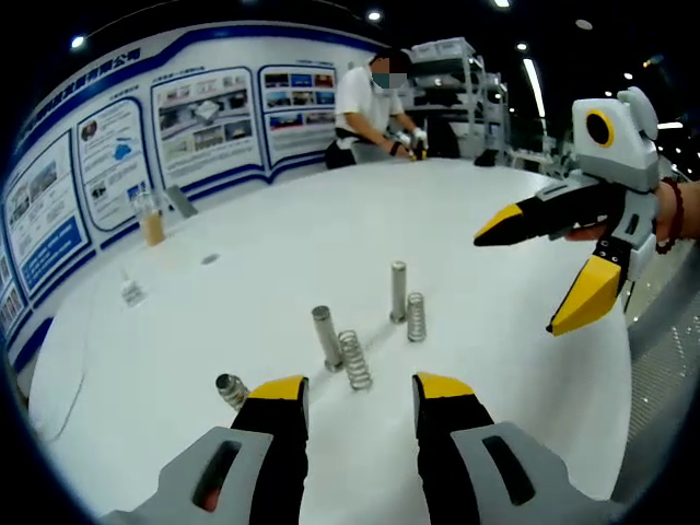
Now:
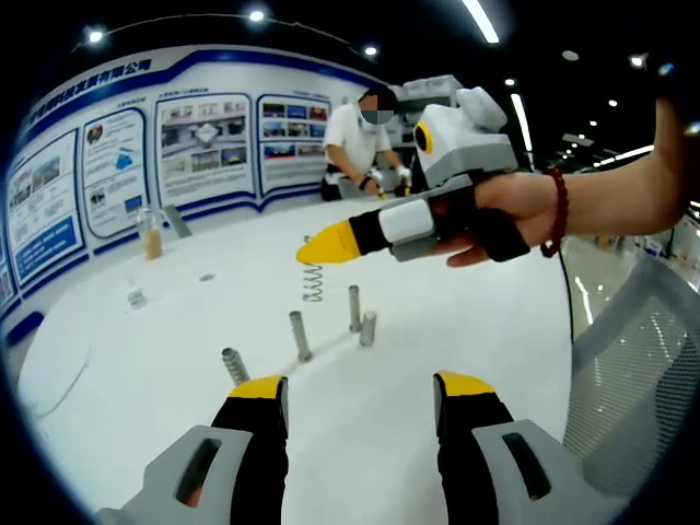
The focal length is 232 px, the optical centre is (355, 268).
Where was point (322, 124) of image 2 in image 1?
[328, 90]
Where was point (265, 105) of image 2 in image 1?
[266, 76]
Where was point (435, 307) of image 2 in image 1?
[489, 285]
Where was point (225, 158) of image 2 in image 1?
[229, 132]
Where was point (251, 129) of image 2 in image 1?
[253, 101]
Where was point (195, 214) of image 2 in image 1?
[201, 193]
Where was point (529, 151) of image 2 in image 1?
[542, 117]
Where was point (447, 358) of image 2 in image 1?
[515, 354]
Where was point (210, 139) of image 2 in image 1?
[211, 116]
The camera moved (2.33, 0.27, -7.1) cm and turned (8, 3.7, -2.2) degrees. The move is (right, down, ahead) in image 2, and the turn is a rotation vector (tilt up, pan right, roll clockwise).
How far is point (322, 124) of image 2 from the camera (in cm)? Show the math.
In image 1: (328, 90)
Lens distortion: too large to triangulate
Estimated depth ≈ 235.1 cm
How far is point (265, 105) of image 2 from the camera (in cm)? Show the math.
In image 1: (266, 76)
Lens distortion: too large to triangulate
Estimated depth ≈ 178.7 cm
